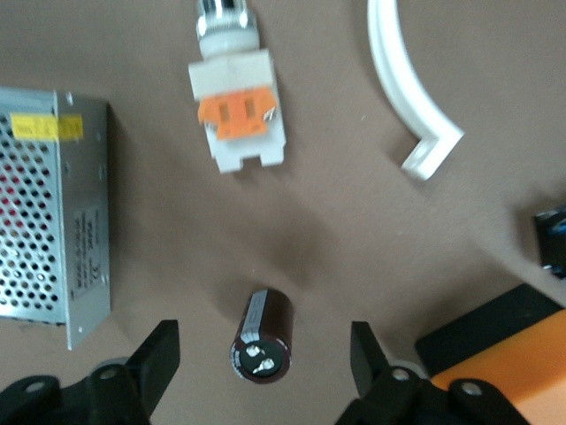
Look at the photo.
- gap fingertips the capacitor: 0.01 m.
